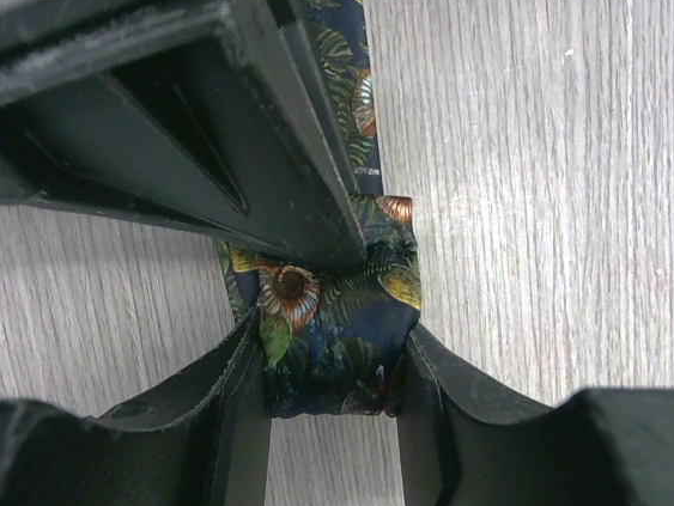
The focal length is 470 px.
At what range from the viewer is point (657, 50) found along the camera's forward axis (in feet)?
0.474

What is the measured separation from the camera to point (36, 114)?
0.086 m

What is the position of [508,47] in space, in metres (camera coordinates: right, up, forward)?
(0.053, 0.064, 0.146)

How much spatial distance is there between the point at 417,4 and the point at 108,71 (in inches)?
4.23

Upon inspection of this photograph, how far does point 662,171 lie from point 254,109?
0.136 meters

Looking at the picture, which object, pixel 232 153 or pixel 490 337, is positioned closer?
pixel 232 153

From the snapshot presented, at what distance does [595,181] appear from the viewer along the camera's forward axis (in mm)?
149

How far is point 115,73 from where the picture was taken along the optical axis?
72 millimetres

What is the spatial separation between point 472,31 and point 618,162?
0.062 meters

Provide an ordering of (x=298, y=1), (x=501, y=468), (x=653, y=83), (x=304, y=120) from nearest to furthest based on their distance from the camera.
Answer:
1. (x=501, y=468)
2. (x=304, y=120)
3. (x=298, y=1)
4. (x=653, y=83)

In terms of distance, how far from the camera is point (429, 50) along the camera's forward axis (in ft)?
0.480

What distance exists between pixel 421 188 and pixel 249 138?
0.076m

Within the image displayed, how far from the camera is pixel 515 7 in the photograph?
14.4cm

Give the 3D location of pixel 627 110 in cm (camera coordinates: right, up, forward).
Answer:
(9.2, 4.5, 14.7)

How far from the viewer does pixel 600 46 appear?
14.5 centimetres

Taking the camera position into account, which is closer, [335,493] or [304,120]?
[304,120]

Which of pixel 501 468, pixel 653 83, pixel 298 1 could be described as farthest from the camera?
pixel 653 83

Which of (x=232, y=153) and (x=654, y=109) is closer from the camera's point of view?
(x=232, y=153)

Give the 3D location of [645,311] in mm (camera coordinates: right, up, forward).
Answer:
(103, -20, 153)

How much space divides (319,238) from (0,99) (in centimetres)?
6.6

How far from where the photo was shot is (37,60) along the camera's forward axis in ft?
0.220

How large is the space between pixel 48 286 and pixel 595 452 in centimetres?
16.9

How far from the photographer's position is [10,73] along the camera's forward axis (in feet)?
0.223
